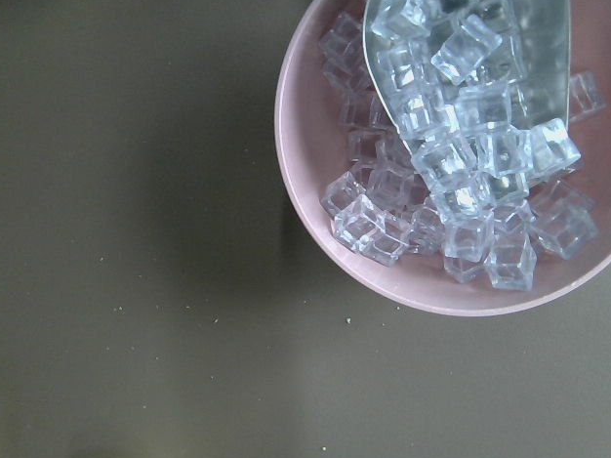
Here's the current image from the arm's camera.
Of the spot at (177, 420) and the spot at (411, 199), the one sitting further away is the spot at (177, 420).
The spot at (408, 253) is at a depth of 0.278 m.
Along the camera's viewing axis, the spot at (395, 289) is 0.242 m out.
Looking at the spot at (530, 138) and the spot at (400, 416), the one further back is the spot at (400, 416).
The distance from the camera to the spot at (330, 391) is 0.336 m.
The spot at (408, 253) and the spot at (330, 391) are 0.129 m apart.
